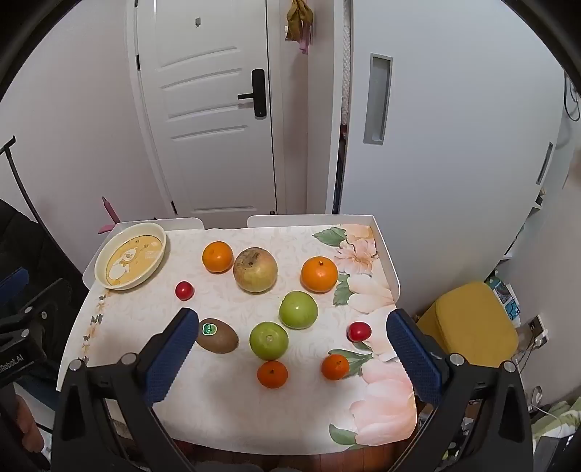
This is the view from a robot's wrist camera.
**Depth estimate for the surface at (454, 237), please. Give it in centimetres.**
62 centimetres

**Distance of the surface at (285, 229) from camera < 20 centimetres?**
Nope

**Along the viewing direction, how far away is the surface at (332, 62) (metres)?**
0.31 metres

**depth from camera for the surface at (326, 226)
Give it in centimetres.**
47 centimetres

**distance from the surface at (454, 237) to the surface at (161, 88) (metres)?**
1.56 metres

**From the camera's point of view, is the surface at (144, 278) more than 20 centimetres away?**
Yep

